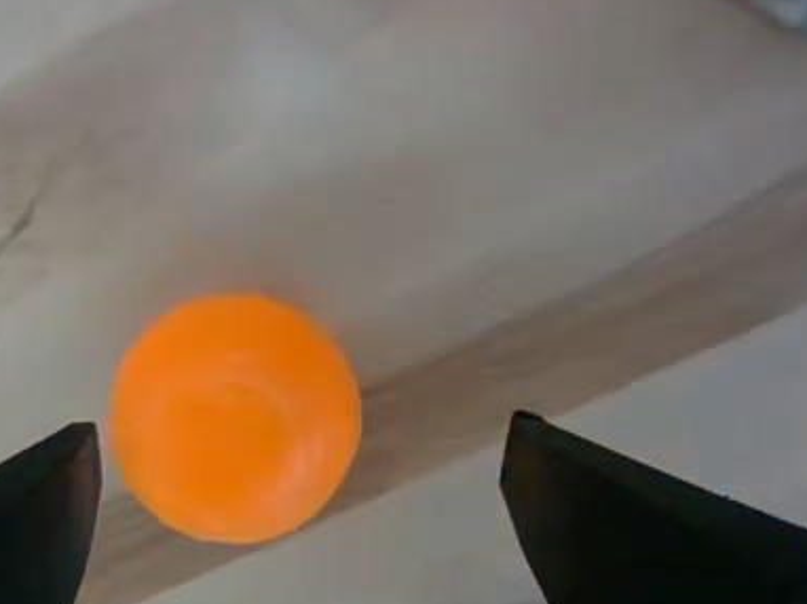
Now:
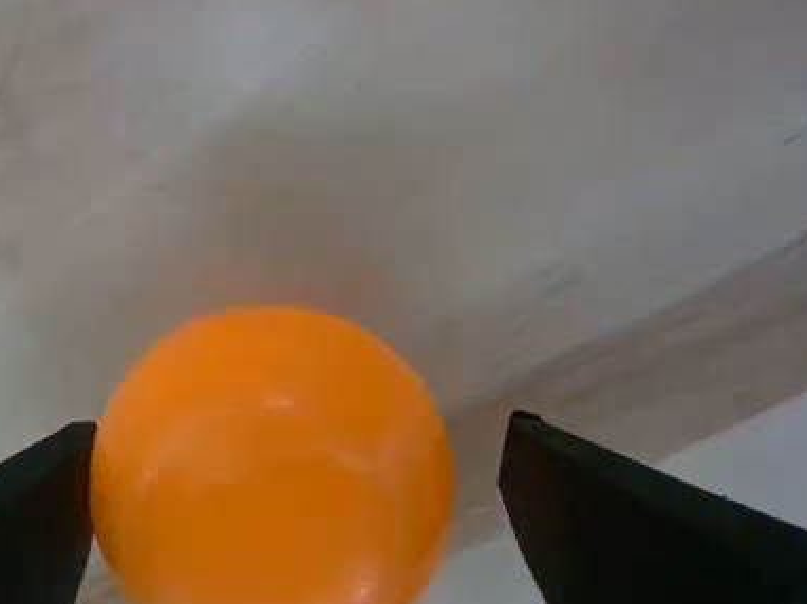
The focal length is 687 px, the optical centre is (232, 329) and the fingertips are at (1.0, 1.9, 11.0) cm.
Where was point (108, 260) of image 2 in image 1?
[159, 252]
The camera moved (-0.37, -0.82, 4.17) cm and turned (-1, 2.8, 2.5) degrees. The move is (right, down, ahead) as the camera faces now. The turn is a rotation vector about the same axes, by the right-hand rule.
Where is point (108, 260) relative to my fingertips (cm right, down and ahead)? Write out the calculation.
In image 1: (159, 252)
Lens distortion: small
Corrected for the turn = (159, 252) rotated by (1, -2.8, -2.5) degrees = (121, 243)
Parallax in y = 243 − 260 = -17 px
Pixels from centre = 243 − 329 = -86 px
Depth = (focal length × move down − pixels from centre × move ahead) ÷ parallax = (687 × (-0.82) − (-86) × 4.17) ÷ (-17) = (-563.34 − (-358.62)) ÷ (-17) = -204.72 ÷ (-17) = 12.0 cm
Right of the camera = (x − centre x) × depth ÷ focal length = (108 − 232) × 12.0 ÷ 687 = -2.2 cm
Down from the camera = (y − centre y) × depth ÷ focal length = (260 − 329) × 12.0 ÷ 687 = -1.2 cm
From the fingertips = (right, down, depth) − fingertips = (-2.2, -1.2, 12.0) − (1.0, 1.9, 11.0) = (-3.2, -3.1, 1.0) cm
Between the fingers? no
